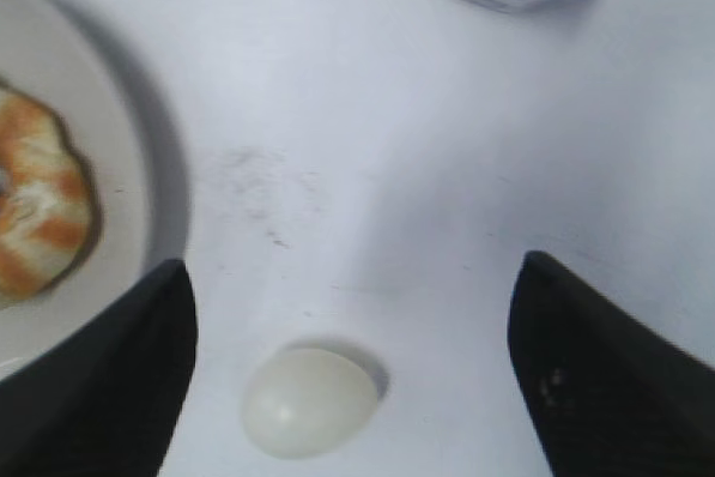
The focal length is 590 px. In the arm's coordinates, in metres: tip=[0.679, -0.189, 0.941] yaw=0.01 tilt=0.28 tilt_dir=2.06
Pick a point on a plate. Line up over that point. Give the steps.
Plate: pixel (108, 156)
Spot straight below the gripper: (391, 178)
Offset right in the picture ≈ -0.130 m
Offset up in the picture ≈ 0.010 m
Picture right, in the arm's axes = (cos(yaw), sin(yaw)) = (cos(0.01), sin(0.01)) = (1.000, 0.010)
Picture up, in the arm's axes = (-sin(yaw), cos(yaw)) = (-0.010, 1.000)
Move = offset right * picture right + offset up * picture up = -0.130 * (1.000, 0.010) + 0.010 * (-0.010, 1.000) = (-0.130, 0.009) m
New position = tip + move = (0.679, -0.189) + (-0.130, 0.009) = (0.549, -0.180) m
Distance to move = sqrt((-0.130)^2 + 0.009^2) = 0.130 m
Lined up before moving (within 0.02 m)? 0.130 >= 0.02, so no
